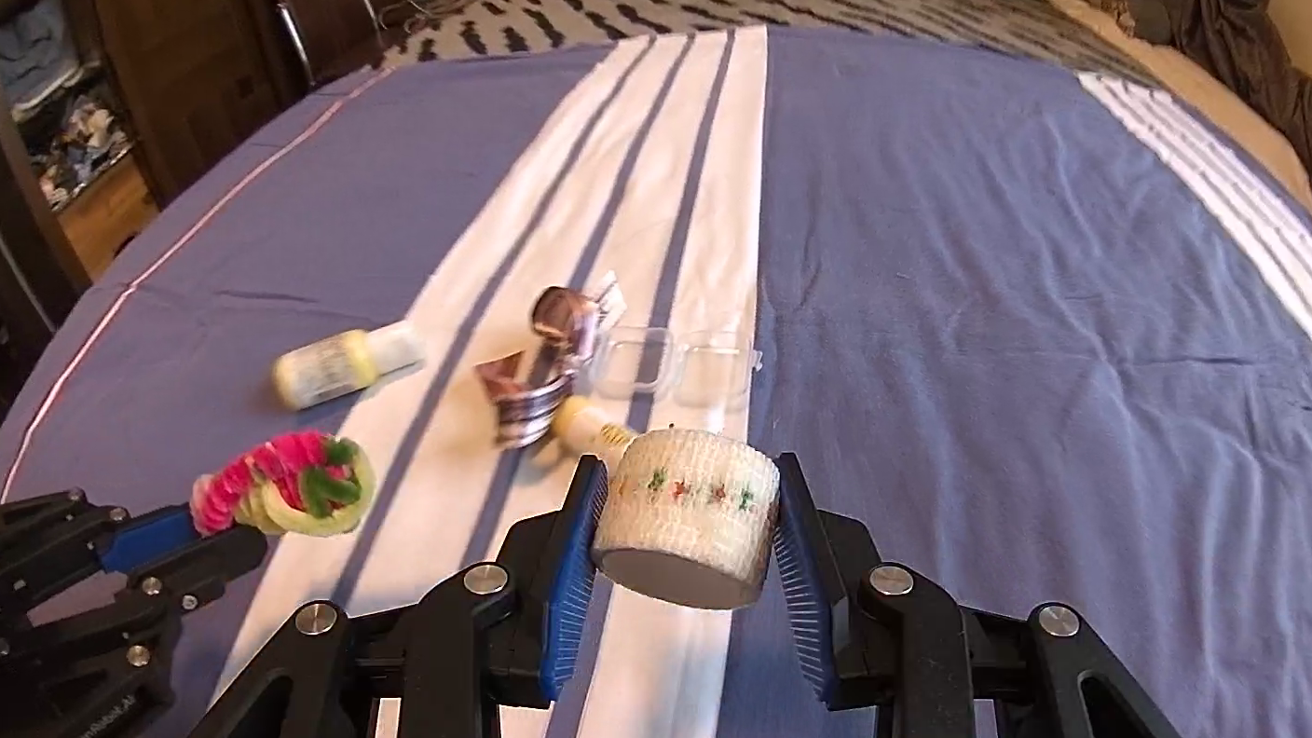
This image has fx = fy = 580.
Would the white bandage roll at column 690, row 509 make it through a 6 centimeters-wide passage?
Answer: Yes
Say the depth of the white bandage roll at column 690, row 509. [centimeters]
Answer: Approximately 9.7 centimeters
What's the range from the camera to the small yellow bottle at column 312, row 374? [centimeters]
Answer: Approximately 25.0 centimeters
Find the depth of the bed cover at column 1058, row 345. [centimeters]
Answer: Approximately 25.2 centimeters
